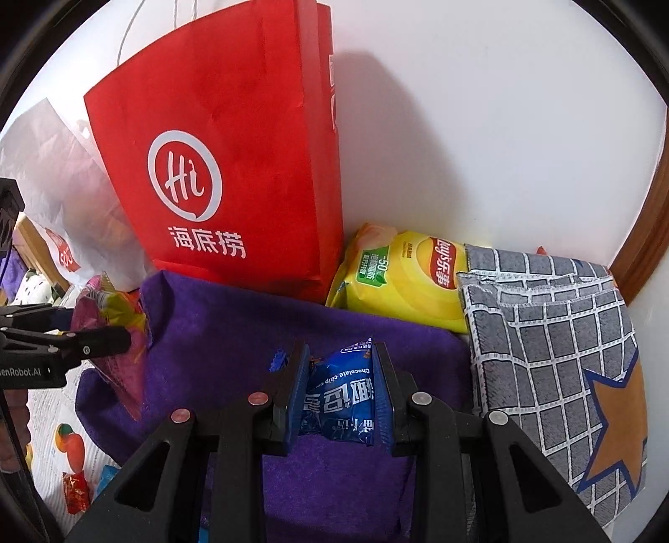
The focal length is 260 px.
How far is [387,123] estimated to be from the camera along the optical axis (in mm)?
211

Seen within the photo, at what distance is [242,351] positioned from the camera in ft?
0.752

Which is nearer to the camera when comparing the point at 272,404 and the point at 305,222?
the point at 272,404

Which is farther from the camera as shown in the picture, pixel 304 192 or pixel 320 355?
pixel 320 355

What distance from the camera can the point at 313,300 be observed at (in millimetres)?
239

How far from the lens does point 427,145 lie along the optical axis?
0.220 m

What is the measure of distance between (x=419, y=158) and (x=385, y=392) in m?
0.234

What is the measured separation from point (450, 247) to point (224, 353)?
259 millimetres

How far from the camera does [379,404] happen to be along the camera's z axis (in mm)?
83

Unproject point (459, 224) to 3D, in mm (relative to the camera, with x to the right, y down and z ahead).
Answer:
(141, -70, 276)

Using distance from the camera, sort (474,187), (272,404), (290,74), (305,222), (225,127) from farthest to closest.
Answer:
(474,187), (305,222), (225,127), (290,74), (272,404)

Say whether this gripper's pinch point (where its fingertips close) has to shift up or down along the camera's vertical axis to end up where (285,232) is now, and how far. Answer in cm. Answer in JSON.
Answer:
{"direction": "up", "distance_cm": 7.4}

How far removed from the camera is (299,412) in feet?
0.259

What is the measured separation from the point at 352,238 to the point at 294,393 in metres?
0.234

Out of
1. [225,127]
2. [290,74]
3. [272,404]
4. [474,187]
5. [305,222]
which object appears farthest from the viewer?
[474,187]

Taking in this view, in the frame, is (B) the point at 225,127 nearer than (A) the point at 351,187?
Yes

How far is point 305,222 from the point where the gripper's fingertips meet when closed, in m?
0.093

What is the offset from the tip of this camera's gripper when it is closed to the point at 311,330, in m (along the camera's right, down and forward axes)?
(-0.027, 0.005, 0.103)

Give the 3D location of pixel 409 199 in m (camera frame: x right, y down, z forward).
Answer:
(0.077, -0.094, 0.268)

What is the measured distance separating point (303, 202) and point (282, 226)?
0.028 meters

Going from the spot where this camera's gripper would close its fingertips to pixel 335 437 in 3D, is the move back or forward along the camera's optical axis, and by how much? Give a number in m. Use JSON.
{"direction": "back", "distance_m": 0.040}

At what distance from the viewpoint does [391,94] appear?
0.188 meters

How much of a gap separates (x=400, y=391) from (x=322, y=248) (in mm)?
143

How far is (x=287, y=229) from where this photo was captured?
0.593 ft

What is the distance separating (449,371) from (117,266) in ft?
1.291

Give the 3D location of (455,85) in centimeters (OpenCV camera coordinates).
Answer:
(10.6, -18.3, 16.6)

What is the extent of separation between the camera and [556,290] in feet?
0.673
